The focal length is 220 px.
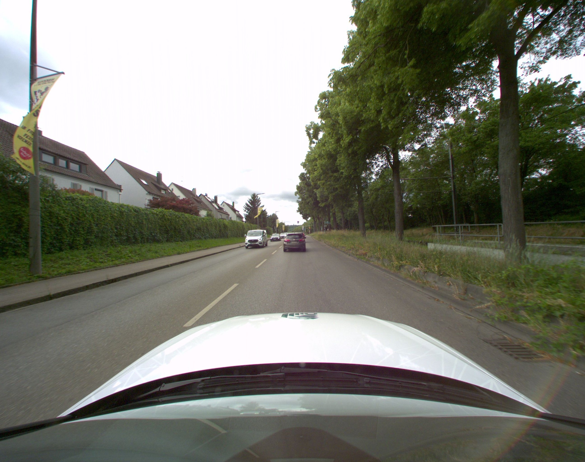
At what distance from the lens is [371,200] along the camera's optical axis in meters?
48.5

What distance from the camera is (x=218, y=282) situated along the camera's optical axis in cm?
685

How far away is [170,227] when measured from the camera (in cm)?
2003

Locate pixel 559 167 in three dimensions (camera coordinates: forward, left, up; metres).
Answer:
(16.46, -19.77, 4.66)

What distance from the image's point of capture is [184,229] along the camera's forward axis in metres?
22.4

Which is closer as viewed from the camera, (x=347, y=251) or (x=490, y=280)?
(x=490, y=280)

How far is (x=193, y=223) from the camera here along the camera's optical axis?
80.2 feet

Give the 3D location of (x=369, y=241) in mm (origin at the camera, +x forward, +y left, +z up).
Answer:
(11869, -3945, -657)

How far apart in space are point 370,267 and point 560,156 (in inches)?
718

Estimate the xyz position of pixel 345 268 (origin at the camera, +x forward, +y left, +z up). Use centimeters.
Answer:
(904, -202, -156)

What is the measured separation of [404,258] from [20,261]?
49.5 ft

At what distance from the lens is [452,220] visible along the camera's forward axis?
109 ft

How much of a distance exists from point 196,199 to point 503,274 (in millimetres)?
56274

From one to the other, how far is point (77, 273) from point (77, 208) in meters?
4.40

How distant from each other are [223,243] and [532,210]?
32.0 meters

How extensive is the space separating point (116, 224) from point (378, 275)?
632 inches

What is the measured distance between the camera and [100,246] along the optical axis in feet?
41.9

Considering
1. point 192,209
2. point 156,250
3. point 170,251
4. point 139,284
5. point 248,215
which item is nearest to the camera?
point 139,284

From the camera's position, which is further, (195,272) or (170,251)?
(170,251)

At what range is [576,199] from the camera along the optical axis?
54.3ft

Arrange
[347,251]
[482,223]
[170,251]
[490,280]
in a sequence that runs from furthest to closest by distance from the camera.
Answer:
[170,251] > [347,251] > [482,223] > [490,280]

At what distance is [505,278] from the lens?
164 inches

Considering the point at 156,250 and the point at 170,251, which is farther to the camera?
the point at 170,251
